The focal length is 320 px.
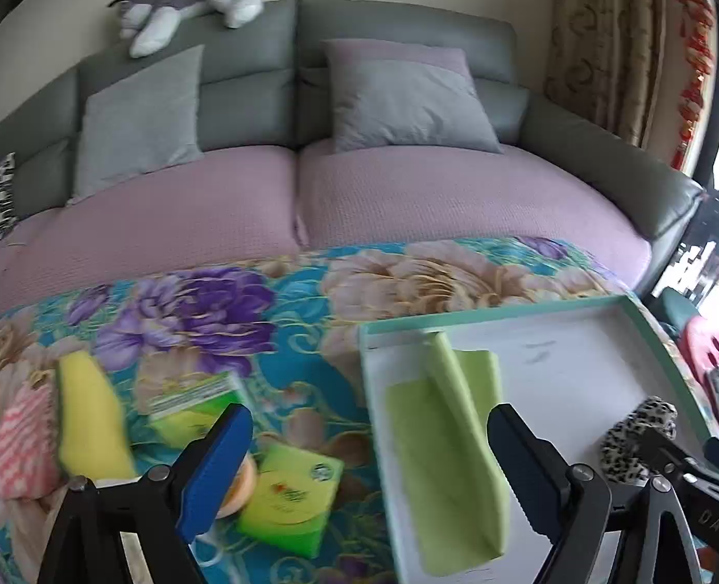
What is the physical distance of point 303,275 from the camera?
32.0cm

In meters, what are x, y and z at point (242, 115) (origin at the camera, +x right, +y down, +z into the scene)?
(-0.313, -0.482, 0.719)

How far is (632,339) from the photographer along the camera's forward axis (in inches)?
9.40

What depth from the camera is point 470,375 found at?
8.59 inches

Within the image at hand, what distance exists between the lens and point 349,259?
1.130 feet

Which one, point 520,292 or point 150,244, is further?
point 150,244

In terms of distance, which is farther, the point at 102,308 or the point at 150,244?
the point at 150,244

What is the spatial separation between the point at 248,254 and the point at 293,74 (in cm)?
69.1

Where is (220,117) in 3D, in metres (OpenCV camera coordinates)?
(-0.371, -0.475, 0.698)

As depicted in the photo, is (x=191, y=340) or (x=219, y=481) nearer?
(x=219, y=481)

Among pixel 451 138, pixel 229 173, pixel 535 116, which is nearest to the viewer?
pixel 229 173

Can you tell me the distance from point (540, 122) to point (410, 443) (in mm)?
1067

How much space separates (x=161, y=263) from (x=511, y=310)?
1.317ft

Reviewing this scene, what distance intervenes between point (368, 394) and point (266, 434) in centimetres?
7.9

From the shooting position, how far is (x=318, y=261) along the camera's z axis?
1.125 ft

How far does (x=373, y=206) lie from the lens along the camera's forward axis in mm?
456

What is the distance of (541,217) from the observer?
18.06 inches

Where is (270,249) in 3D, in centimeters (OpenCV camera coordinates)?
(-11.7, -5.7, 40.7)

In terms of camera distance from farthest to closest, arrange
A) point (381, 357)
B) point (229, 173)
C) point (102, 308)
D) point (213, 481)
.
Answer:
point (229, 173) → point (102, 308) → point (381, 357) → point (213, 481)

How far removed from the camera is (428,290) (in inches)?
12.06

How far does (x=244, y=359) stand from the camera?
243 mm

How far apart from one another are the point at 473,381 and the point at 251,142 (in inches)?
32.36

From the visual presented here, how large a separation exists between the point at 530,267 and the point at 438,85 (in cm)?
56.6
